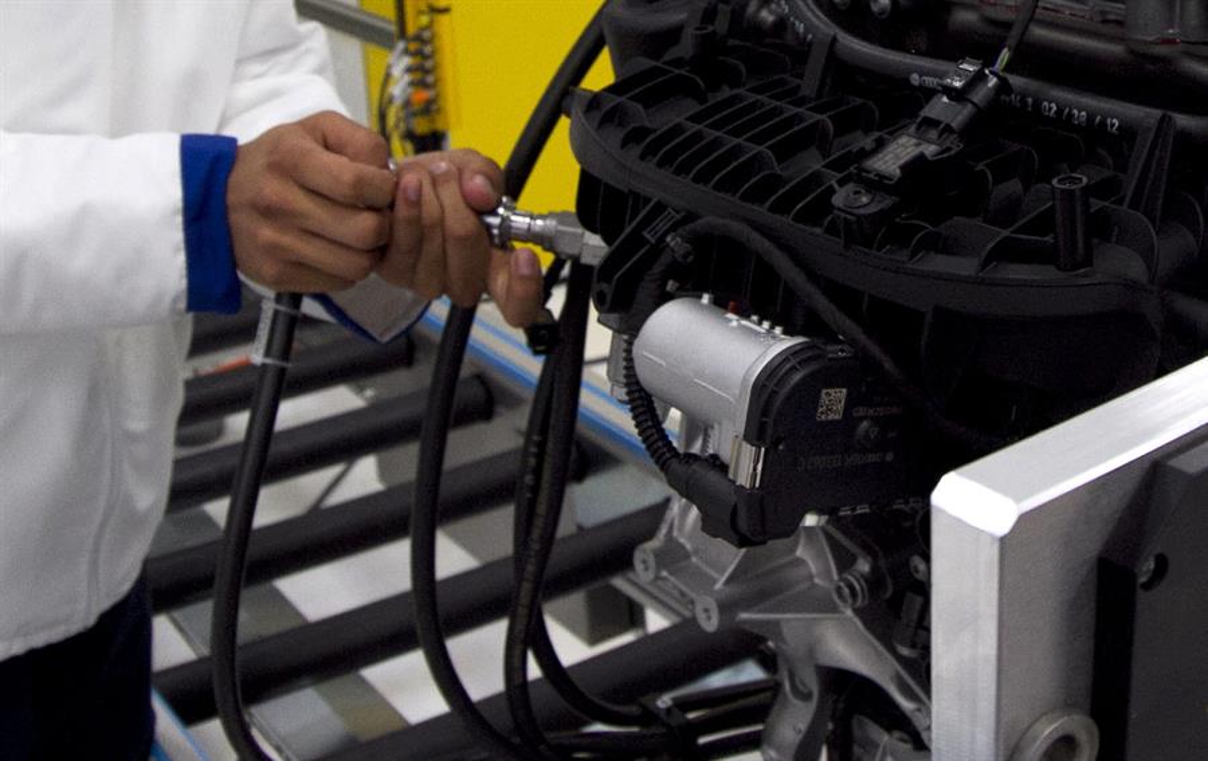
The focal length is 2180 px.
Question: Which is closest to the camera between pixel column 1003, row 261 and pixel column 738, row 615? Tell me briefly.
Answer: Pixel column 1003, row 261 is in front.

Question: Which is closest to the camera between pixel column 724, row 575 and pixel column 285, row 65? Tell me briefly.
Answer: Pixel column 724, row 575 is in front.

Question: please estimate depth for the pneumatic quick-connect coupling
A rough figure will do. Tell me briefly.
Answer: 1.3 m, roughly.

Question: Estimate how far the pneumatic quick-connect coupling near column 544, row 232 lies from pixel column 1003, row 261 in the physical scene. A rough figure will do. Tell me briefly.
Answer: About 0.3 m apart.

Question: Work out how far pixel column 738, row 615 is from pixel column 285, row 65. A rough figure will do. Tell me briefly.
Answer: They're about 0.6 m apart.

